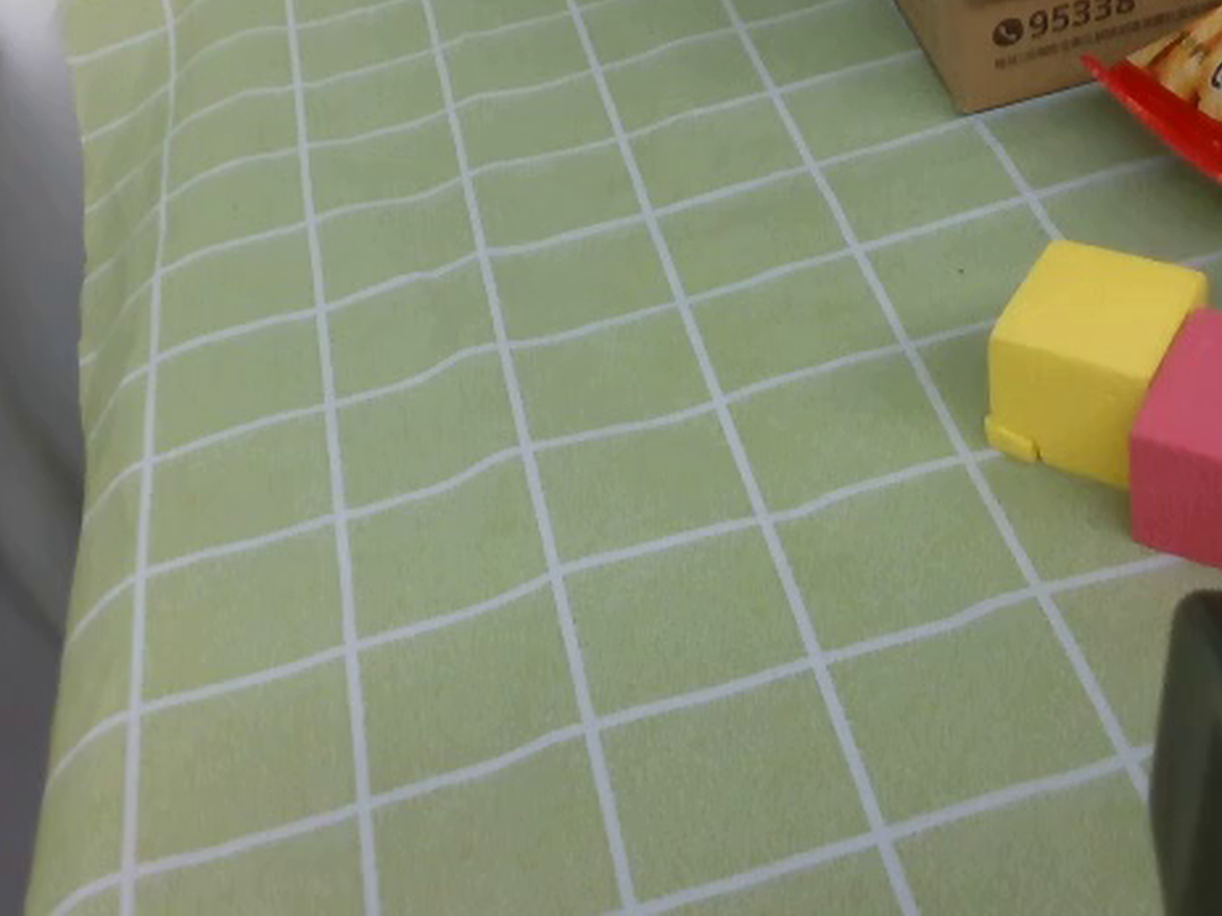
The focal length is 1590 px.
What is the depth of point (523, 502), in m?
0.376
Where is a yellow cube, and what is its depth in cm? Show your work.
Pixel: (1086, 328)
Opposite edges: (1040, 458), (1125, 253)
Span in pixels = sqrt((1125 - 1040)**2 + (458 - 253)**2) = 222 px
Real span ~ 4.8 cm
Distance from the camera = focal length * real span / span in pixels = 1590 * 4.8 / 222 = 34.4 cm
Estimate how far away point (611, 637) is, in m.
0.342
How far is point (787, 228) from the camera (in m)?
0.434
